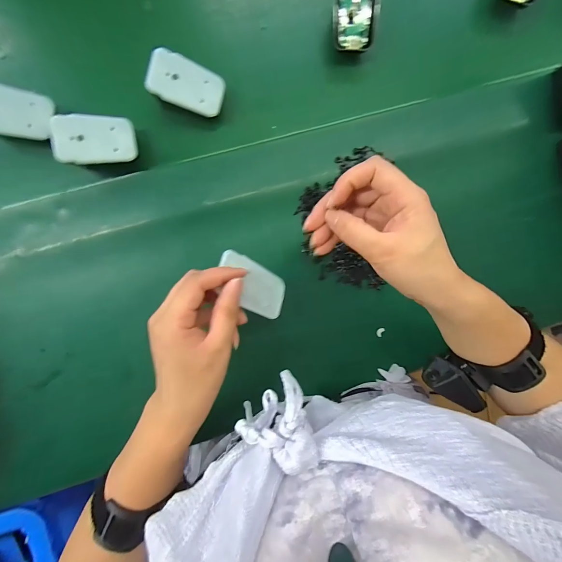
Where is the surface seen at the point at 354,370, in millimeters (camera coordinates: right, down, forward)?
(86, 104, 348)

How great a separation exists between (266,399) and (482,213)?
1.374 ft

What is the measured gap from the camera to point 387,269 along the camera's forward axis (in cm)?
21.8

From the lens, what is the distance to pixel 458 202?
0.462 metres

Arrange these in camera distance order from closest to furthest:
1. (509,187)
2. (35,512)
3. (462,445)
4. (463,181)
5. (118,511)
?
(462,445), (118,511), (35,512), (509,187), (463,181)

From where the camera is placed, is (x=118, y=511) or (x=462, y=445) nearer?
(x=462, y=445)

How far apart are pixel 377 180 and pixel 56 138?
0.922ft

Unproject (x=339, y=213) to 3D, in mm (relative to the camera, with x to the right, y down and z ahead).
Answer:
(45, -52, 231)

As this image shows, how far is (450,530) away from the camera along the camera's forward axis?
0.149 metres

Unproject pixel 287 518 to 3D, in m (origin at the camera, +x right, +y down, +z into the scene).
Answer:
(0.004, 0.133, 0.168)

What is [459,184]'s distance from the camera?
0.455m

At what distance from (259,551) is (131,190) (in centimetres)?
32.6

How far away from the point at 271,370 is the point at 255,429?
14.5 centimetres

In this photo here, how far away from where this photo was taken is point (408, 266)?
21.3cm

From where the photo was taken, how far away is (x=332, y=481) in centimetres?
17.9

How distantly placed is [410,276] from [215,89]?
10.32 inches

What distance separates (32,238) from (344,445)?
347mm

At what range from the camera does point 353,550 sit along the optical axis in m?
0.149

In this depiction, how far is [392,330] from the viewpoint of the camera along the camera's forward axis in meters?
0.346

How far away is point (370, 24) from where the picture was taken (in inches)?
12.47

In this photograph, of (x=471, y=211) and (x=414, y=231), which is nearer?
(x=414, y=231)

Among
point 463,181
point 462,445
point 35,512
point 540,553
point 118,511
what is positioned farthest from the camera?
point 463,181

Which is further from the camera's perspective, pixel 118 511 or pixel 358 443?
pixel 118 511
